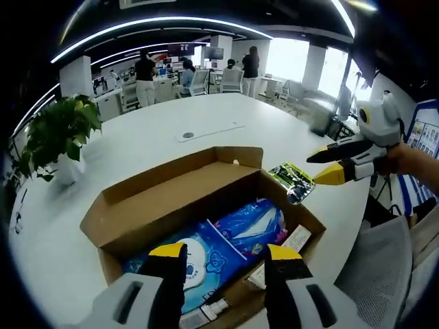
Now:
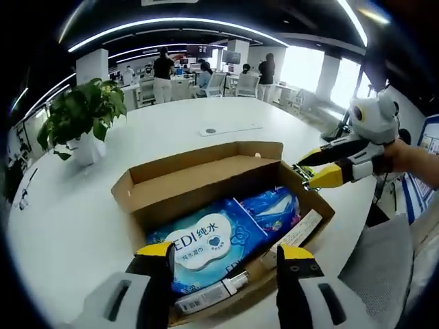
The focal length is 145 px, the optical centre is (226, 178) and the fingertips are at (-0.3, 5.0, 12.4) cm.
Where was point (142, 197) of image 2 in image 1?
[114, 226]
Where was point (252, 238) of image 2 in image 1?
[229, 264]
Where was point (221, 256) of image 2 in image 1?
[196, 285]
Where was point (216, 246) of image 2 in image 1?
[190, 275]
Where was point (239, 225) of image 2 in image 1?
[213, 251]
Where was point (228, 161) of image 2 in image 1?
[204, 172]
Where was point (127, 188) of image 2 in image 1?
[100, 214]
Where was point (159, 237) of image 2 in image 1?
[135, 264]
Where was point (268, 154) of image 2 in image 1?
[247, 162]
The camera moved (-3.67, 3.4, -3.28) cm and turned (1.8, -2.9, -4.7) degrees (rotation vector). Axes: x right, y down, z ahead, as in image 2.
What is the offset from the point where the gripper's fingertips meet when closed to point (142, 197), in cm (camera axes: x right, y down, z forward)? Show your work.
Same point in image 1: (114, 226)
Lens distortion: too large to triangulate
Estimated depth: about 20.5 cm
Right of the camera: about -13.6 cm
Down from the camera: about 3.1 cm
Offset = (right, down, depth) - fingertips = (-13.6, 3.1, 20.5) - (-0.3, 5.0, 12.4) = (-13.3, -1.9, 8.1) cm
Between the fingers? no
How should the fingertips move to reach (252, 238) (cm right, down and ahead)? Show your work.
Same point in image 1: (229, 264)
Lens distortion: too large to triangulate
Estimated depth: about 20.4 cm
Right of the camera: about 4.0 cm
Down from the camera: about 9.0 cm
Offset = (right, down, depth) - fingertips = (4.0, 9.0, 20.4) - (-0.3, 5.0, 12.4) = (4.3, 4.0, 8.0) cm
Between the fingers? no
